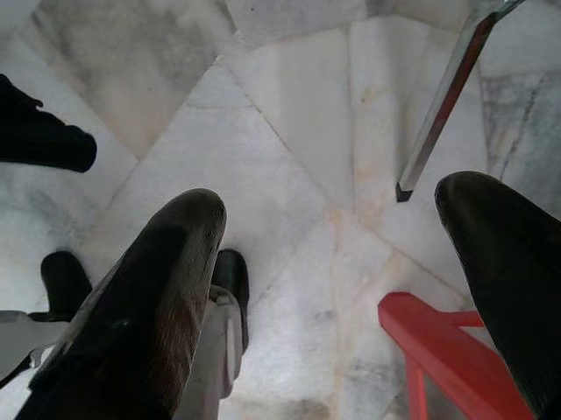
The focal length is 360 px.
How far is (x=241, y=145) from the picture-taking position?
63.7 cm

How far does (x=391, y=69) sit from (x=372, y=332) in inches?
19.43

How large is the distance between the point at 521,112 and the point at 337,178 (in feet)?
1.244

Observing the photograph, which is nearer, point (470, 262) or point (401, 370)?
point (470, 262)

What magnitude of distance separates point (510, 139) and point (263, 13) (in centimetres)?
52.1

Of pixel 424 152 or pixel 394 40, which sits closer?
pixel 424 152

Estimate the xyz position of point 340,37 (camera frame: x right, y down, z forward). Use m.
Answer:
(0.107, -0.306, 0.637)

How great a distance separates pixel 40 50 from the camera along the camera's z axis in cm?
61.5

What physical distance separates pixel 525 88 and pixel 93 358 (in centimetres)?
81.1

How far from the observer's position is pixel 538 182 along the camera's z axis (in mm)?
674

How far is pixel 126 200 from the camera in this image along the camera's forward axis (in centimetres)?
63.2

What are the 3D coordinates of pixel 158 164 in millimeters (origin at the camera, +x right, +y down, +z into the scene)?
(-224, -73, 631)

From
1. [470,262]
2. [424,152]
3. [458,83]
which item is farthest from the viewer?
[424,152]

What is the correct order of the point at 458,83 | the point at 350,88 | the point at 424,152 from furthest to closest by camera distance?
the point at 350,88 > the point at 424,152 > the point at 458,83

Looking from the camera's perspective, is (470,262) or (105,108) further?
(105,108)

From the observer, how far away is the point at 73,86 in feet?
2.032

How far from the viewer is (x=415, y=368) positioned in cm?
54.4

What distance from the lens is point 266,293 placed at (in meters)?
0.648

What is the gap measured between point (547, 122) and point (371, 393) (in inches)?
24.57

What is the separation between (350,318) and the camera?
2.156 ft

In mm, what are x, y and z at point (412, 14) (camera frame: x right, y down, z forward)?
(240, -351, 642)

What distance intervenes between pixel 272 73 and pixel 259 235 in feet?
0.974

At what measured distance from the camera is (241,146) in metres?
0.637
